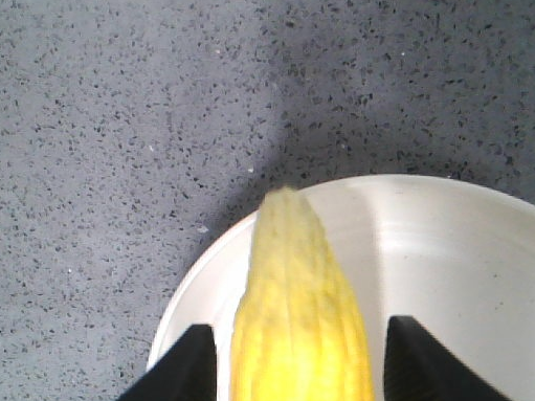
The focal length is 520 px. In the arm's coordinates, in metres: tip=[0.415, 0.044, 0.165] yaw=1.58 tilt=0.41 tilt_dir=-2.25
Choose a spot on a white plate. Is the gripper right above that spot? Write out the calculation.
White plate: at (533, 304)
Where the gripper would land: (309, 341)
Gap right in the picture ≈ 0.058 m
Gap up in the picture ≈ -0.002 m
Picture right, in the arm's axes = (cos(yaw), sin(yaw)) = (cos(1.58), sin(1.58)) = (-0.009, 1.000)
Picture up, in the arm's axes = (-sin(yaw), cos(yaw)) = (-1.000, -0.009)
Move = gap right × picture right + gap up × picture up = 0.058 × (-0.009, 1.000) + (-0.002) × (-1.000, -0.009) = (0.001, 0.058) m
New position = tip + move = (0.415, 0.044) + (0.001, 0.058) = (0.416, 0.102) m
Distance to move = √(0.001² + 0.058²) = 0.058 m
Lined up (within 0.02 m)? 0.058 ≥ 0.02, so no
